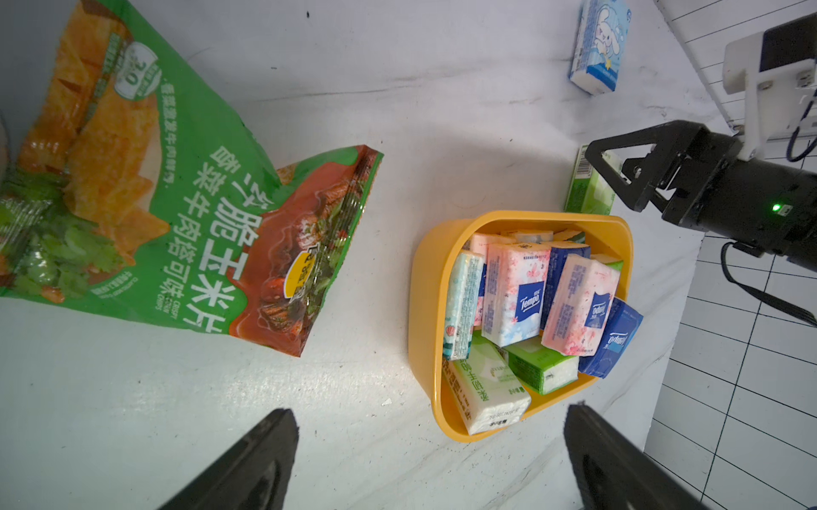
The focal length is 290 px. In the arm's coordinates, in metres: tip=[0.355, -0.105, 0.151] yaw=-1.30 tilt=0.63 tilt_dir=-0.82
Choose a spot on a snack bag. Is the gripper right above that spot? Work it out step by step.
Snack bag: pixel (157, 225)
Where the gripper would land: (321, 300)
Offset right in the picture ≈ -0.073 m
Offset up in the picture ≈ 0.058 m
Picture right, in the arm's axes = (cos(yaw), sin(yaw)) = (cos(-1.30), sin(-1.30)) = (0.267, -0.964)
Picture up, in the arm's axes = (-sin(yaw), cos(yaw)) = (0.964, 0.267)
Move = offset right × picture right + offset up × picture up = -0.073 × (0.267, -0.964) + 0.058 × (0.964, 0.267) = (0.036, 0.086) m
Goal = tip + move = (0.355, -0.105) + (0.036, 0.086) = (0.391, -0.019) m
Distance to move = √(0.036² + 0.086²) = 0.093 m
Lined up (within 0.02 m)? 0.093 ≥ 0.02, so no
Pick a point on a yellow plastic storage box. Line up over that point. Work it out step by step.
Yellow plastic storage box: pixel (608, 234)
Where the gripper would land: (321, 300)
Offset right in the picture ≈ 0.269 m
Offset up in the picture ≈ 0.031 m
Picture right, in the arm's axes = (cos(yaw), sin(yaw)) = (cos(-1.30), sin(-1.30)) = (0.267, -0.964)
Picture up, in the arm's axes = (-sin(yaw), cos(yaw)) = (0.964, 0.267)
Move = offset right × picture right + offset up × picture up = 0.269 × (0.267, -0.964) + 0.031 × (0.964, 0.267) = (0.102, -0.251) m
Goal = tip + move = (0.355, -0.105) + (0.102, -0.251) = (0.457, -0.356) m
Distance to move = √(0.102² + (-0.251)²) = 0.271 m
Lined up before the move (within 0.02 m)? 0.271 ≥ 0.02, so no
